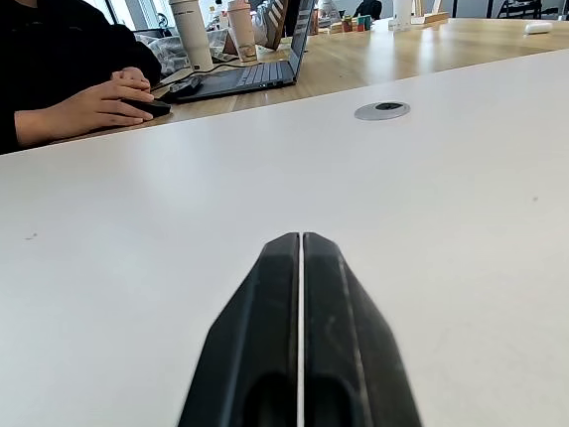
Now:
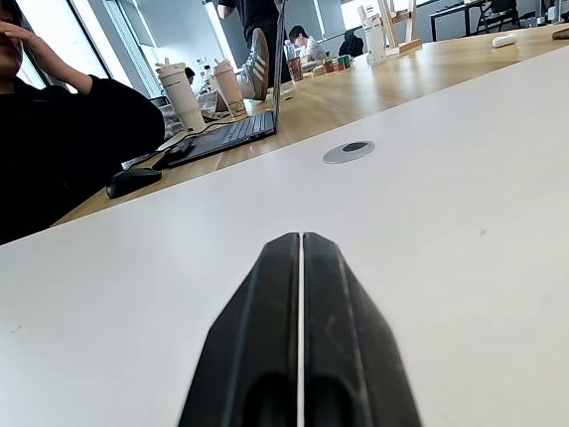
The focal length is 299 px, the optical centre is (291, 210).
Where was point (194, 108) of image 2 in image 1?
[203, 44]
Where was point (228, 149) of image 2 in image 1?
[243, 93]
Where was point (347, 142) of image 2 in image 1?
[379, 101]
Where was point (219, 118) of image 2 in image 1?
[227, 61]
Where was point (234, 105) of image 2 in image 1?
[245, 49]
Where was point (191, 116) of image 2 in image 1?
[199, 52]
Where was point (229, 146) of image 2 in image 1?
[244, 90]
